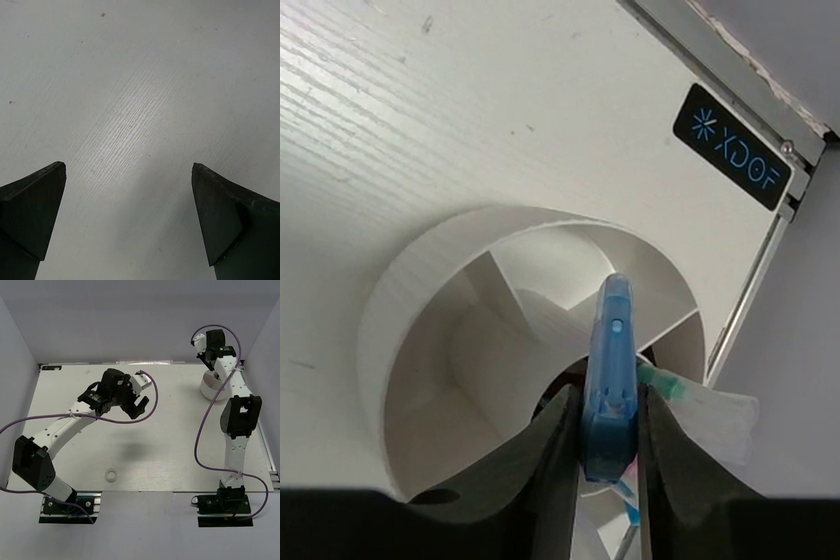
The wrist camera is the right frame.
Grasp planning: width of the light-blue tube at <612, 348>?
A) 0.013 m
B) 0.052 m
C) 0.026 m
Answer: A
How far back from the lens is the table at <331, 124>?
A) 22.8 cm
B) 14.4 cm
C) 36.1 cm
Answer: A
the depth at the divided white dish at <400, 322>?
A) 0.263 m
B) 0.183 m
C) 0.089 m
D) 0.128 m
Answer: B
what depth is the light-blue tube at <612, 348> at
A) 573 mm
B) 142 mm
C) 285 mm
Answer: B
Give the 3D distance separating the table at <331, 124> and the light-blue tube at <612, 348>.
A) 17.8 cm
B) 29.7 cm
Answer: A
